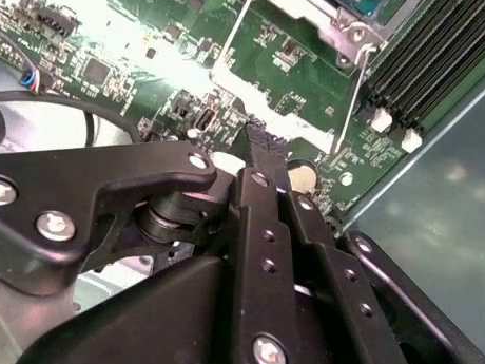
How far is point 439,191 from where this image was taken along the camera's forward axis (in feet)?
0.780

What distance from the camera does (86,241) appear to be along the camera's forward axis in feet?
0.229

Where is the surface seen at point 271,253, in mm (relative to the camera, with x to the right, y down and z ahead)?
(6, 15, 88)

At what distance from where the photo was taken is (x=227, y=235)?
9.9 cm

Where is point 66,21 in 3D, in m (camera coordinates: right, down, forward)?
(-0.084, -0.077, 0.195)

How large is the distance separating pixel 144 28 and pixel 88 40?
0.028 m

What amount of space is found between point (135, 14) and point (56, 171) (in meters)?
0.138

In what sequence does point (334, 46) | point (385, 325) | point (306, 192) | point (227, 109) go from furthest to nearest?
point (306, 192) → point (227, 109) → point (334, 46) → point (385, 325)

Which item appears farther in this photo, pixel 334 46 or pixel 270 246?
pixel 334 46

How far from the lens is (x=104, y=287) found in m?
0.175

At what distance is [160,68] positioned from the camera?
0.684 ft

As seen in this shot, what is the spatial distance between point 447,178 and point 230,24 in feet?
0.468

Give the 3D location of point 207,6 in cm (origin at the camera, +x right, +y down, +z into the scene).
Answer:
(-1.6, -8.1, 19.3)

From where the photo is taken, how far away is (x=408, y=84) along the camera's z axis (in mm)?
210

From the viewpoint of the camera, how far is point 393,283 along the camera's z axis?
11.0 cm

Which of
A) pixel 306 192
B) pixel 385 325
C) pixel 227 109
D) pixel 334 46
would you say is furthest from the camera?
pixel 306 192

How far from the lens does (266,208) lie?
11.0 cm

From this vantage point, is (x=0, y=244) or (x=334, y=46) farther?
(x=334, y=46)

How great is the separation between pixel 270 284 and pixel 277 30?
152 millimetres

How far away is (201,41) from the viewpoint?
202 mm

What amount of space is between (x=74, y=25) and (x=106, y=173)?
0.140m

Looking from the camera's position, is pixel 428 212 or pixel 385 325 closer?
pixel 385 325

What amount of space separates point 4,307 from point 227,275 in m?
0.039
